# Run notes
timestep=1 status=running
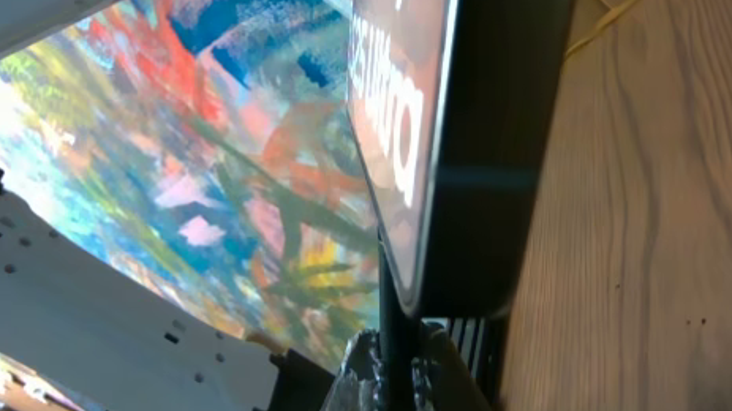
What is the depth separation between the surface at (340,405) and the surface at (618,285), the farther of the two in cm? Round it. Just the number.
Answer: 28
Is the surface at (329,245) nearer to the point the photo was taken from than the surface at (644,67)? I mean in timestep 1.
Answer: No
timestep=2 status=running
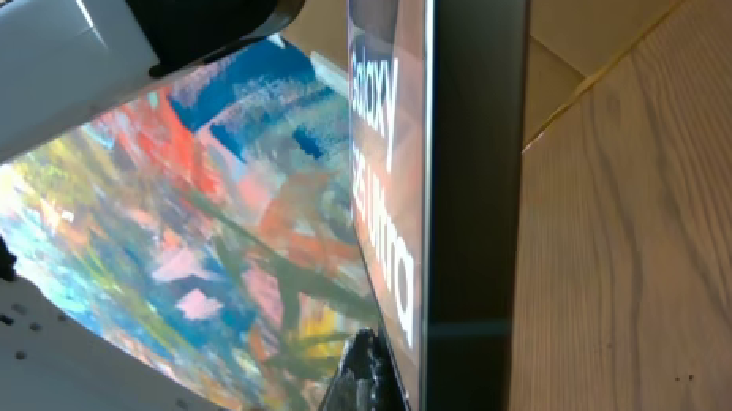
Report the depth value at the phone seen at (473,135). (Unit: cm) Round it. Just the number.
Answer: 5
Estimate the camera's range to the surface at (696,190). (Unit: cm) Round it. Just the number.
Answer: 37
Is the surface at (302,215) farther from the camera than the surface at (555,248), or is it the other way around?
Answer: surface at (302,215)
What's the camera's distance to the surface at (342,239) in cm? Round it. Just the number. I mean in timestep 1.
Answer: 111
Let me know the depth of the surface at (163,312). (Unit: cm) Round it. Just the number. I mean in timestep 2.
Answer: 131
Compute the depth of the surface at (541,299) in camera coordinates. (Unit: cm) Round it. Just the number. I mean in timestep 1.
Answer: 42
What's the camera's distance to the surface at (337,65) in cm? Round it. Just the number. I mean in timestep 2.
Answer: 76
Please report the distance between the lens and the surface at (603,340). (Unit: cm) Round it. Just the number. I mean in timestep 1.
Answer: 34
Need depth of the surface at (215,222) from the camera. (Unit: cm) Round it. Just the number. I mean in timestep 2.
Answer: 106
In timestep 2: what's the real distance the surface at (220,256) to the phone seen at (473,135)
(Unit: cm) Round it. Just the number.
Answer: 113
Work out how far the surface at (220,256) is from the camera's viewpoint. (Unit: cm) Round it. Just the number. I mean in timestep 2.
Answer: 112
